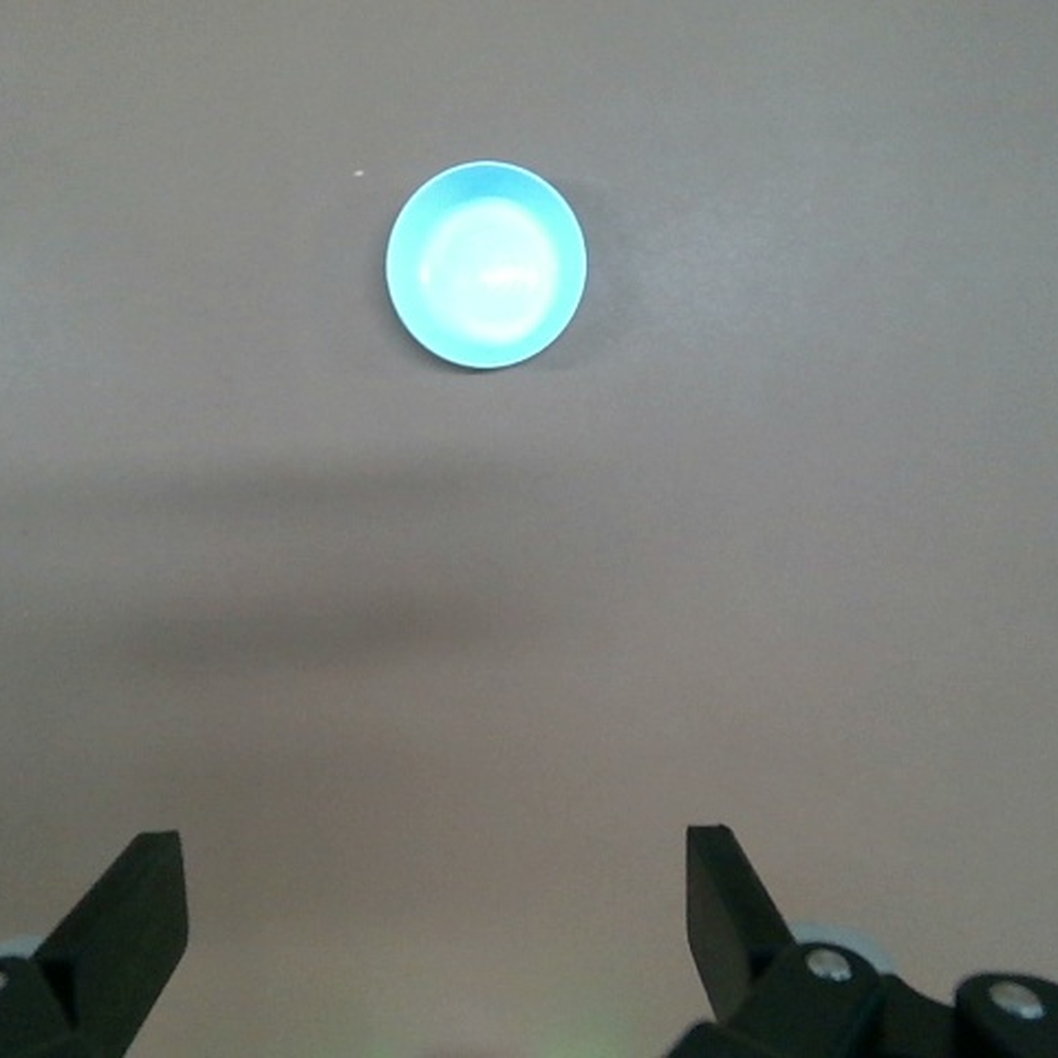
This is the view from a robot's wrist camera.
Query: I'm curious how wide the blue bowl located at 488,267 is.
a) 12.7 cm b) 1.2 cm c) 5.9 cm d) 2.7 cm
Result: a
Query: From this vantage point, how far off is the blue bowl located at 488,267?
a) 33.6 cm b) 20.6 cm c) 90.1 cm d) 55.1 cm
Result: d
